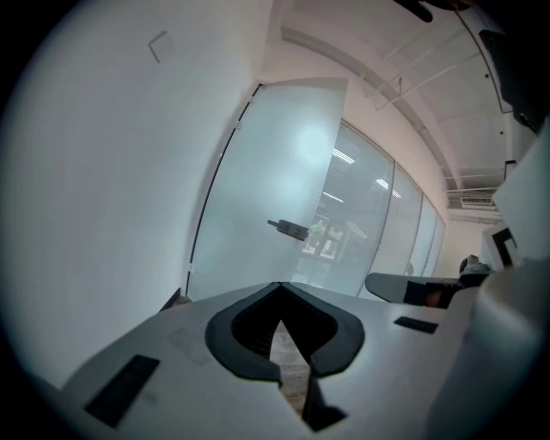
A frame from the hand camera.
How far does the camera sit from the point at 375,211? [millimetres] 1383 millimetres
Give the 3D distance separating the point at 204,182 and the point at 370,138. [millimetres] 1978 millimetres
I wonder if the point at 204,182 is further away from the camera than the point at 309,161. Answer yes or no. yes
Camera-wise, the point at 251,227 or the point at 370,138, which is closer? the point at 251,227
